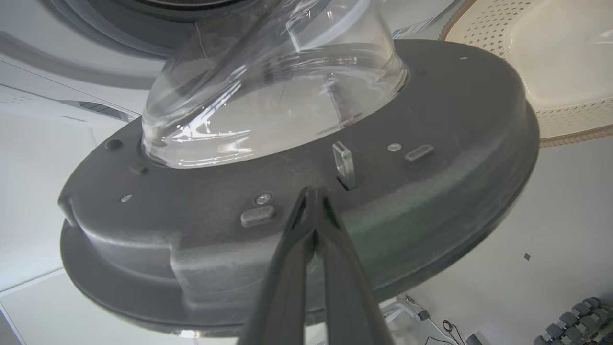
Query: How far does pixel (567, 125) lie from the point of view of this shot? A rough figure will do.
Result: About 41 cm.
